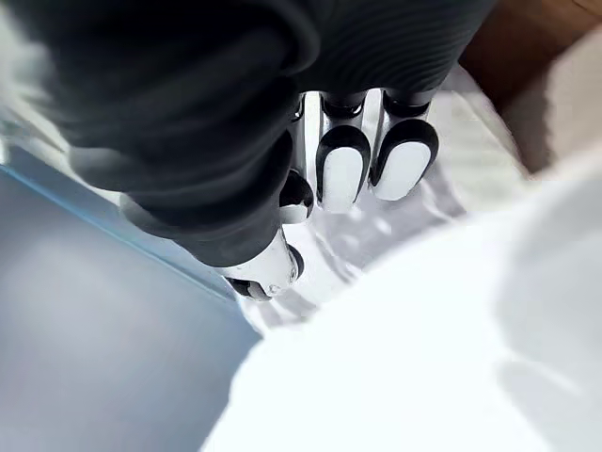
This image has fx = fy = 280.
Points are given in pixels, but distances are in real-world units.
Straight-line distance, the spot at pixel (286,264) to the spot at pixel (261,265): 1.8 centimetres.
Comparing the spot at pixel (261,265) and the spot at pixel (119,162), the more distant object is the spot at pixel (261,265).
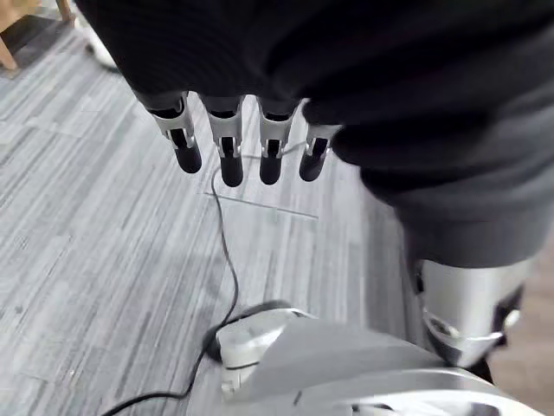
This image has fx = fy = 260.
Straight-line distance, the spot at pixel (296,90) to the spot at pixel (214,312): 54.3 centimetres.
Comparing the spot at pixel (296,90) and the spot at pixel (374,286), the more distant object is the spot at pixel (374,286).
